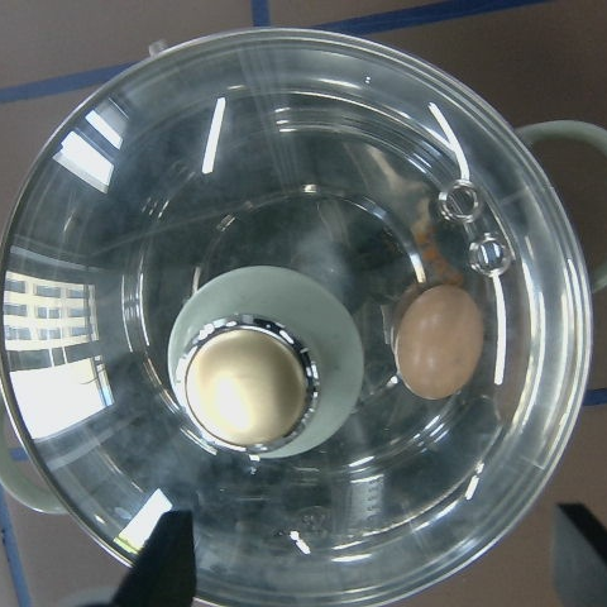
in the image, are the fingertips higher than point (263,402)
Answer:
No.
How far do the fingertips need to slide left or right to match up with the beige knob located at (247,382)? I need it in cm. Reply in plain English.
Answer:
The lateral move that lines the hand up with the beige knob located at (247,382) is 3.5 cm to the left.
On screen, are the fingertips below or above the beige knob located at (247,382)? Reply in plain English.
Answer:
In the shot, the fingertips are below the beige knob located at (247,382).
